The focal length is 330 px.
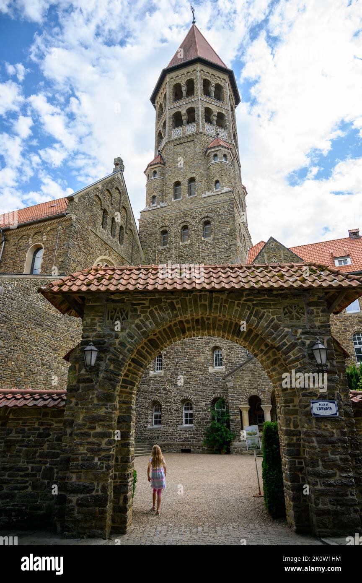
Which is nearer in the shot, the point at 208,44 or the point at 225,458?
the point at 225,458

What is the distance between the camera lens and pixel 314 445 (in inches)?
228

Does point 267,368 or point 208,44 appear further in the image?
point 208,44

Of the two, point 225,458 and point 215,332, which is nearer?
point 215,332

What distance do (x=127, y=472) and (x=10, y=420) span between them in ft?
8.73

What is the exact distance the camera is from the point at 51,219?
17.3 metres

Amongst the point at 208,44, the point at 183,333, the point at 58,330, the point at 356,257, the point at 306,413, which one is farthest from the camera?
the point at 208,44

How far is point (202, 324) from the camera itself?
7340mm

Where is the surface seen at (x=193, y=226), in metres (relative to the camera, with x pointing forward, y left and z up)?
(23.69, -0.92, 4.67)

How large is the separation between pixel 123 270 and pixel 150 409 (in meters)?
15.1

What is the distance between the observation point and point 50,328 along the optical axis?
1416 cm

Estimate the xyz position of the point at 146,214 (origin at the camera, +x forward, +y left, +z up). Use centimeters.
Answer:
(2578, 268, 604)

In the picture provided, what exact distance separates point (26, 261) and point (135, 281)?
12983mm

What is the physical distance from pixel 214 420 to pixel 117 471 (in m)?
13.1

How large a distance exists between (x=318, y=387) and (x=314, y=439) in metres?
0.90

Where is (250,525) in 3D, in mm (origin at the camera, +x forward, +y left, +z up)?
(6430, -1366, -4575)

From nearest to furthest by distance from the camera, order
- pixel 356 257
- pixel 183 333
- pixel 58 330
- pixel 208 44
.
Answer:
1. pixel 183 333
2. pixel 58 330
3. pixel 356 257
4. pixel 208 44

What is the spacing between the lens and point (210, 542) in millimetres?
5457

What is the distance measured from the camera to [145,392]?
20516 mm

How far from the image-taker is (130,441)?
643 centimetres

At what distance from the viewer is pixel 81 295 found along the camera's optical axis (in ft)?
22.1

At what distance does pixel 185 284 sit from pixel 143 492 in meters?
6.83

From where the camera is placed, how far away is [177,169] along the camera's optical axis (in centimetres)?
2605
